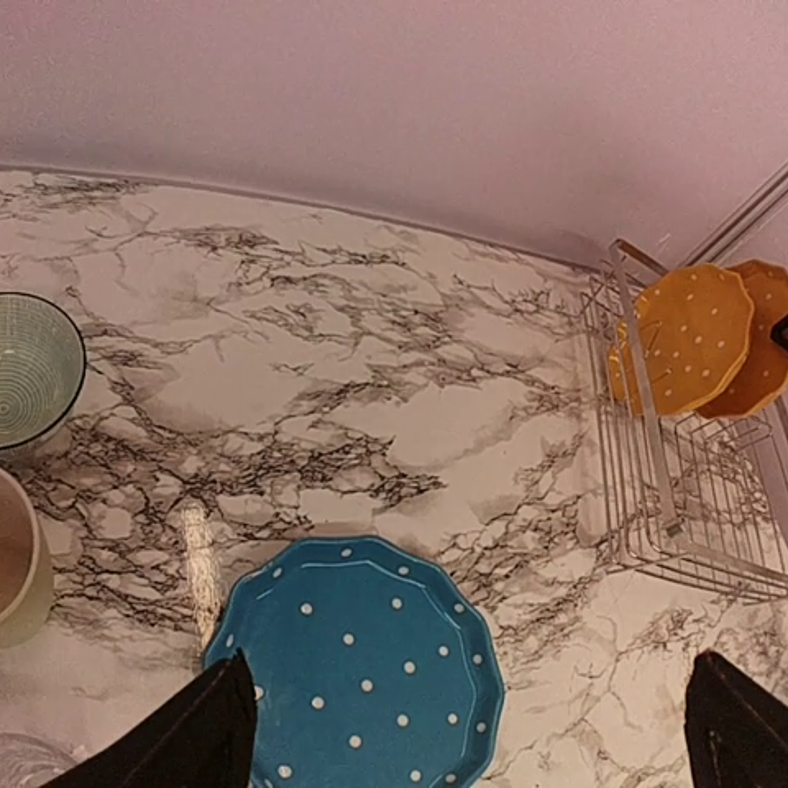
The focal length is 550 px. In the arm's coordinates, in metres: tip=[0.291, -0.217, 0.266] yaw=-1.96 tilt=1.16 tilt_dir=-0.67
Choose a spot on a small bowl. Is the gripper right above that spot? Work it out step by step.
Small bowl: at (5, 353)
Spot straight below the gripper: (238, 725)
Offset right in the picture ~ -0.212 m
Offset up in the picture ~ 0.188 m
Picture right, in the arm's axes = (cos(yaw), sin(yaw)) = (cos(-1.96), sin(-1.96)) = (-0.379, -0.925)
Picture up, in the arm's axes = (-sin(yaw), cos(yaw)) = (0.925, -0.379)
Move = offset right * picture right + offset up * picture up = -0.212 * (-0.379, -0.925) + 0.188 * (0.925, -0.379) = (0.254, 0.125) m
New position = tip + move = (0.291, -0.217) + (0.254, 0.125) = (0.545, -0.092) m
Length of the move = sqrt(0.254**2 + 0.125**2) = 0.283 m
Lined up (within 0.02 m)? 0.283 >= 0.02, so no
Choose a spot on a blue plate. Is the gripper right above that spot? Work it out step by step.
Blue plate: at (371, 657)
Spot straight below the gripper: (238, 725)
Offset right in the picture ~ 0.079 m
Offset up in the picture ~ 0.055 m
Picture right, in the arm's axes = (cos(yaw), sin(yaw)) = (cos(-1.96), sin(-1.96)) = (-0.379, -0.925)
Picture up, in the arm's axes = (-sin(yaw), cos(yaw)) = (0.925, -0.379)
Move = offset right * picture right + offset up * picture up = 0.079 * (-0.379, -0.925) + 0.055 * (0.925, -0.379) = (0.021, -0.094) m
New position = tip + move = (0.291, -0.217) + (0.021, -0.094) = (0.312, -0.311) m
Length of the move = sqrt(0.021**2 + (-0.094)**2) = 0.096 m
Lined up (within 0.02 m)? 0.096 >= 0.02, so no
